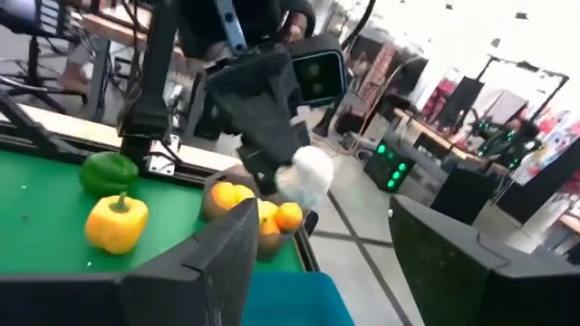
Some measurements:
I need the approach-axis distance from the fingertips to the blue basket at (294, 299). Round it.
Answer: 28 centimeters
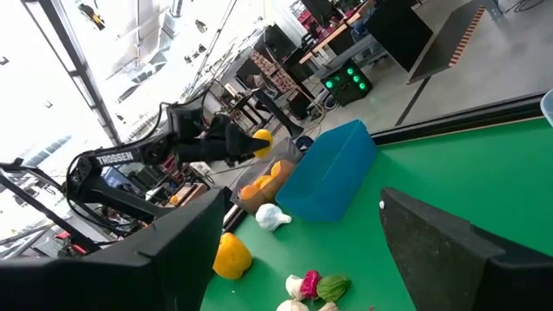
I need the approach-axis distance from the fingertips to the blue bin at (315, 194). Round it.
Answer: 28 centimeters
